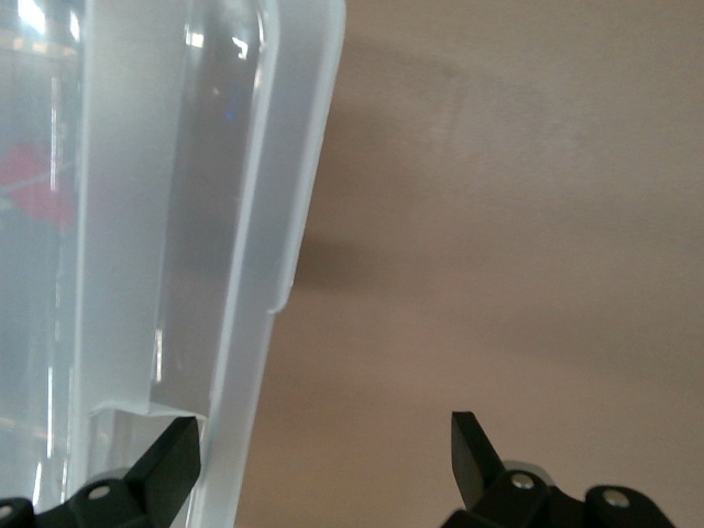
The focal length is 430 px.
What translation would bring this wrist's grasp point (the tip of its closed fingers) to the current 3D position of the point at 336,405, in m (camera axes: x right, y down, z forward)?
(-0.004, 0.053, 0.180)

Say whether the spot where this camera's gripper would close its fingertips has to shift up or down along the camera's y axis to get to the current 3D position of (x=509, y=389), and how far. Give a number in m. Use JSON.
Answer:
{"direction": "down", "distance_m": 0.038}

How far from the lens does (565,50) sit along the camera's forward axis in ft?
0.85

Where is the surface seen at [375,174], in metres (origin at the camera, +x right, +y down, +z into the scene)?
(0.014, -0.061, 0.286)

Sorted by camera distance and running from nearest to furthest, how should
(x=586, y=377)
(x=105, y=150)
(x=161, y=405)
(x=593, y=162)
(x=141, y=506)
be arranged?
(x=141, y=506) < (x=105, y=150) < (x=161, y=405) < (x=593, y=162) < (x=586, y=377)

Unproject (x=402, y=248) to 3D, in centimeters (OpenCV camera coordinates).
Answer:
(3.3, -1.2, 30.1)

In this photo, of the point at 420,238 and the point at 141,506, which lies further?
the point at 420,238

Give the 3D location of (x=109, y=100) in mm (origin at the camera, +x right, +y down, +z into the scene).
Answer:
(-124, -83, 213)

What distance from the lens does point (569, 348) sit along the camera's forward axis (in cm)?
32.1

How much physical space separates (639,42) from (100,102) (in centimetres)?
30.9

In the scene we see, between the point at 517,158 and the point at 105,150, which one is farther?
the point at 517,158

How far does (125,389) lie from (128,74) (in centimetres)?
17.2

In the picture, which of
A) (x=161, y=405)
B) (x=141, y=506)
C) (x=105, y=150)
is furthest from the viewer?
(x=161, y=405)

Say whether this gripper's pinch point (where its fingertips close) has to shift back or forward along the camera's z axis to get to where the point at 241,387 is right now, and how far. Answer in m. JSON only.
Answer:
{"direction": "forward", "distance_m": 0.053}

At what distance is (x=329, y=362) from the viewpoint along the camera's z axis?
0.33 m

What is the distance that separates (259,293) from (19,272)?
8.46 inches

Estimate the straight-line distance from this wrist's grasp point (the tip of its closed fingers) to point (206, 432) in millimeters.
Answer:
52

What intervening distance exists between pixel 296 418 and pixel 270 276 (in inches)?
8.36

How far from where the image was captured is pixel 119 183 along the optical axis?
22.4 cm

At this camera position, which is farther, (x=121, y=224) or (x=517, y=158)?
(x=517, y=158)

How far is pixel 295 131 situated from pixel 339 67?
12.5 cm

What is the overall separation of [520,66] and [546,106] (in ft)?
0.10

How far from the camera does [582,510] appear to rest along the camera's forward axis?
0.10 metres

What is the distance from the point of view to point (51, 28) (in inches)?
9.73

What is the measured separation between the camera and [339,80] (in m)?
0.27

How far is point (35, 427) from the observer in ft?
1.03

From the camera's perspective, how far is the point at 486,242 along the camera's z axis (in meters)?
0.30
